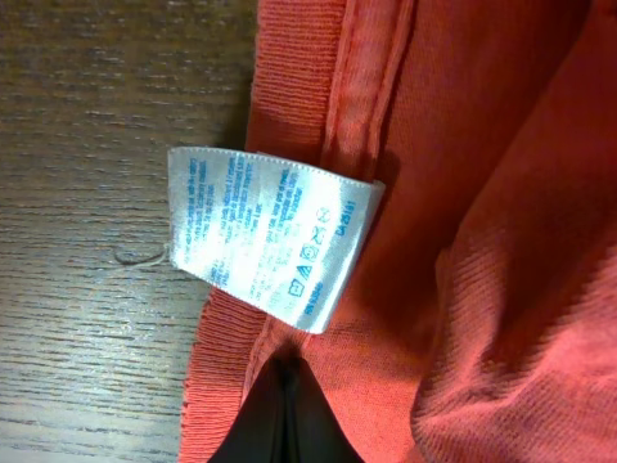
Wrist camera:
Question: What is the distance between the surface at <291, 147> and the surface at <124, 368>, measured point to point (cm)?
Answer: 7.4 cm

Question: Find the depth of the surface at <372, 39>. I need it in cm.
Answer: 7.1 cm

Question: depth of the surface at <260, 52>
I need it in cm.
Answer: 7.3 cm

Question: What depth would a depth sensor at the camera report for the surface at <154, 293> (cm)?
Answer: 9.6 cm

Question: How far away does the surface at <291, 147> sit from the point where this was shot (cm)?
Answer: 7.8 cm

